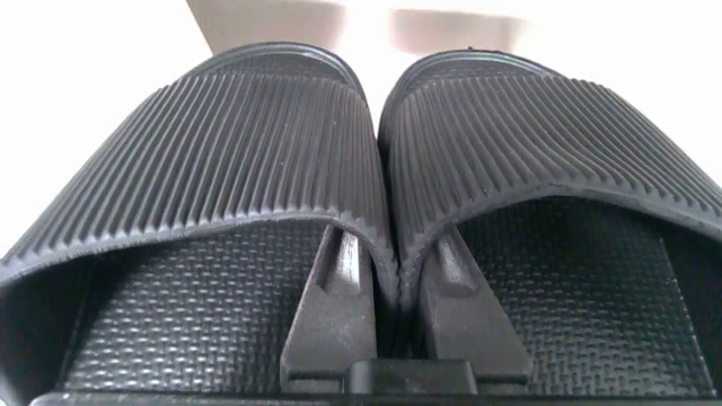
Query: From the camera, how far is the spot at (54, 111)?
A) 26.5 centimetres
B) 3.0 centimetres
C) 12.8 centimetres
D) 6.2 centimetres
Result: A
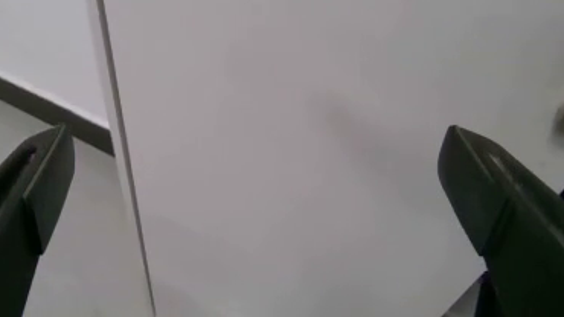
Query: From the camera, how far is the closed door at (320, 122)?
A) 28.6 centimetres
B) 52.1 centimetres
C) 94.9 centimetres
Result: A
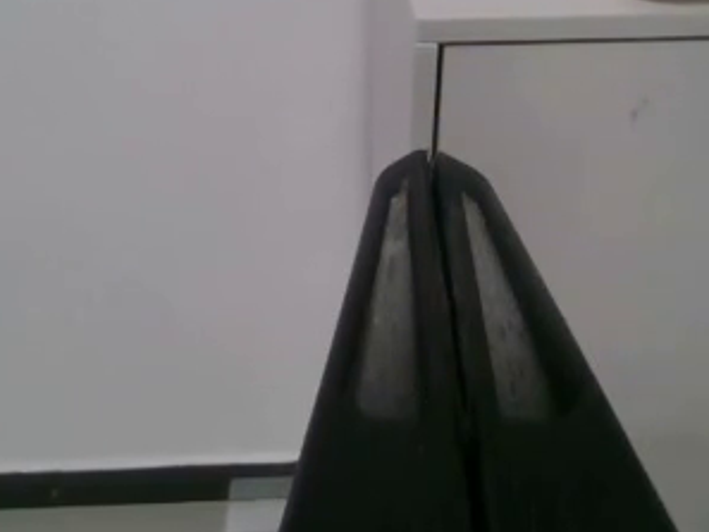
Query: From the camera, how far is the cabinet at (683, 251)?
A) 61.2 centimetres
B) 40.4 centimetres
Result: B
